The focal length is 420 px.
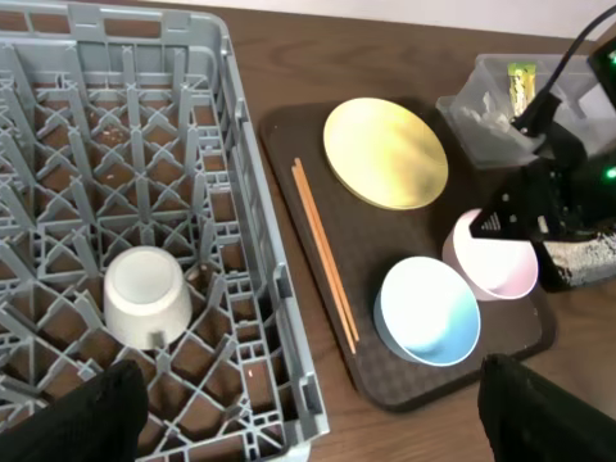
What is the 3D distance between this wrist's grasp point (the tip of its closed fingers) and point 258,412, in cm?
32.8

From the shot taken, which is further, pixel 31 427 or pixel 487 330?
pixel 487 330

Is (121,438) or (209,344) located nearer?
(121,438)

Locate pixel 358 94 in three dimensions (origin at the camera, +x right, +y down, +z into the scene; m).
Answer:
(0.077, -0.209, 0.636)

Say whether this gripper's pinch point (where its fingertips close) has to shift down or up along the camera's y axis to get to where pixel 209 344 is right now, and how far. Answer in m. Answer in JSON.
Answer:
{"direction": "down", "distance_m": 0.077}

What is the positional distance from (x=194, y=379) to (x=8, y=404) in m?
0.143

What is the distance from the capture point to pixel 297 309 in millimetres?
351

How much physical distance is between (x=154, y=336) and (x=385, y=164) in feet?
1.244

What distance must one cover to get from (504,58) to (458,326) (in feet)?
1.343

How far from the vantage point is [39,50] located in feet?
1.485

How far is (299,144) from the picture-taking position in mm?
557

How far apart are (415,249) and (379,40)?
392 mm

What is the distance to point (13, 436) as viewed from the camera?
6.8 centimetres

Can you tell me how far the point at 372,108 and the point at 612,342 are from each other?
46.1cm

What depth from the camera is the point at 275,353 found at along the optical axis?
0.404 metres

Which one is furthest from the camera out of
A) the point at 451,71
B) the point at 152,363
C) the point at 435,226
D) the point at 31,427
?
the point at 451,71

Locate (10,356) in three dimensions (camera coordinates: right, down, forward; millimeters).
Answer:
(-250, 105, 345)

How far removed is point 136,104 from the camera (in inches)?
16.71

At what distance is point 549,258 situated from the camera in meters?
0.593

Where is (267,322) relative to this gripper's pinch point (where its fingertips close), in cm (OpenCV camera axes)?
(-3.8, 5.6, 31.3)

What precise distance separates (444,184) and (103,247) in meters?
0.441

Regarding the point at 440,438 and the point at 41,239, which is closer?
the point at 41,239

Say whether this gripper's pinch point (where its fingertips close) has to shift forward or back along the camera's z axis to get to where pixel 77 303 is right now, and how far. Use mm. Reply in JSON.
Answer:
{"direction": "forward", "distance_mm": 245}

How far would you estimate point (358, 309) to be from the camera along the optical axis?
478 mm

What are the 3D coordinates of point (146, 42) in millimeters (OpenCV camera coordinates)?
(-190, -222, 486)

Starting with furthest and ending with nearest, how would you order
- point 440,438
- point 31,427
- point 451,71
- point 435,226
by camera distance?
1. point 451,71
2. point 435,226
3. point 440,438
4. point 31,427

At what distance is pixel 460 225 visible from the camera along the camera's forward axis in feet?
1.764
